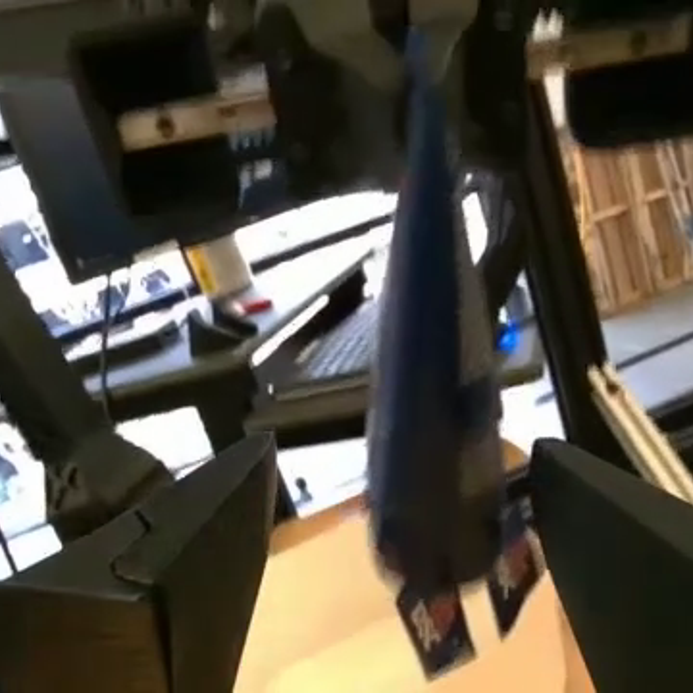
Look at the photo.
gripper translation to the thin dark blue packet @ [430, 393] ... 0.005 metres right / 0.010 metres up / 0.007 metres forward
